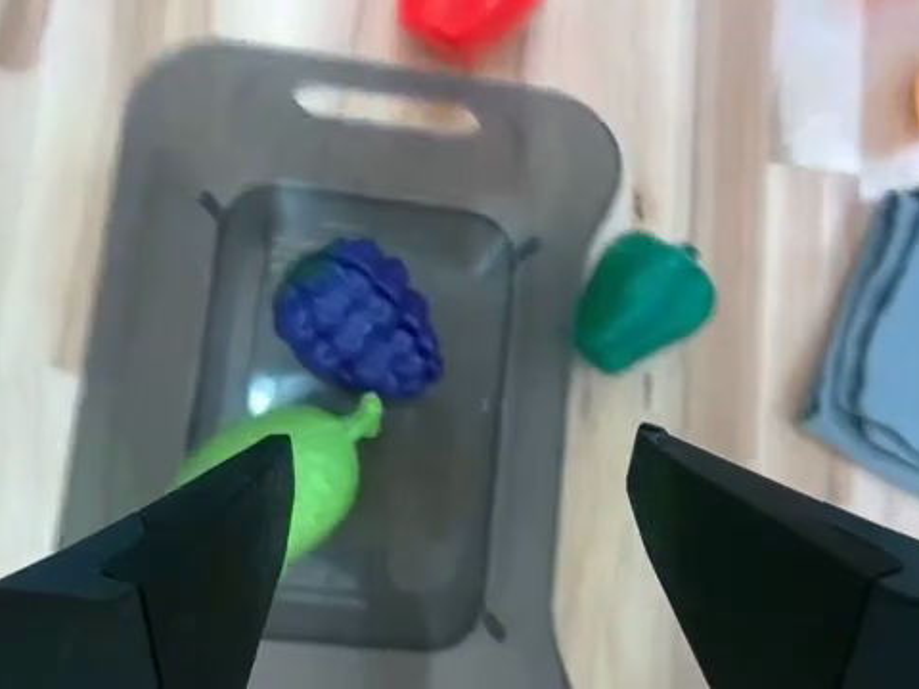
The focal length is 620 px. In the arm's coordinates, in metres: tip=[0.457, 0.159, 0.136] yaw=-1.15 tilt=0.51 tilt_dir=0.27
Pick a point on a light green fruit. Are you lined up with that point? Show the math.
Light green fruit: at (326, 473)
Where the gripper would land: (400, 455)
Gap right in the image ≈ -0.026 m
Gap up in the image ≈ -0.005 m
Image right, in the arm's axes = (cos(yaw), sin(yaw)) = (cos(-1.15), sin(-1.15)) = (0.408, -0.913)
Image up, in the arm's axes = (-sin(yaw), cos(yaw)) = (0.913, 0.408)
Move = gap right * image right + gap up * image up = -0.026 * (0.408, -0.913) + (-0.005) * (0.913, 0.408) = (-0.015, 0.022) m
Goal = tip + move = (0.457, 0.159) + (-0.015, 0.022) = (0.442, 0.181) m
Length of the move = sqrt((-0.015)^2 + 0.022^2) = 0.027 m
Lined up (within 0.02 m)? 0.027 >= 0.02, so no
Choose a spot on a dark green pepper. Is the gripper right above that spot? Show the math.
Dark green pepper: at (644, 301)
Where the gripper would land: (400, 455)
Gap right in the image ≈ 0.081 m
Gap up in the image ≈ 0.052 m
Image right, in the arm's axes = (cos(yaw), sin(yaw)) = (cos(-1.15), sin(-1.15)) = (0.408, -0.913)
Image up, in the arm's axes = (-sin(yaw), cos(yaw)) = (0.913, 0.408)
Move = gap right * image right + gap up * image up = 0.081 * (0.408, -0.913) + 0.052 * (0.913, 0.408) = (0.081, -0.053) m
Goal = tip + move = (0.457, 0.159) + (0.081, -0.053) = (0.538, 0.106) m
Length of the move = sqrt(0.081^2 + (-0.053)^2) = 0.097 m
Lined up (within 0.02 m)? 0.097 >= 0.02, so no
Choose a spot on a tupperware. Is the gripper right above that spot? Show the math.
Tupperware: at (167, 288)
Where the gripper would land: (400, 455)
Gap right in the image ≈ -0.091 m
Gap up in the image ≈ 0.065 m
Image right, in the arm's axes = (cos(yaw), sin(yaw)) = (cos(-1.15), sin(-1.15)) = (0.408, -0.913)
Image up, in the arm's axes = (-sin(yaw), cos(yaw)) = (0.913, 0.408)
Move = gap right * image right + gap up * image up = -0.091 * (0.408, -0.913) + 0.065 * (0.913, 0.408) = (0.022, 0.110) m
Goal = tip + move = (0.457, 0.159) + (0.022, 0.110) = (0.479, 0.269) m
Length of the move = sqrt(0.022^2 + 0.110^2) = 0.112 m
Lined up (within 0.02 m)? 0.112 >= 0.02, so no
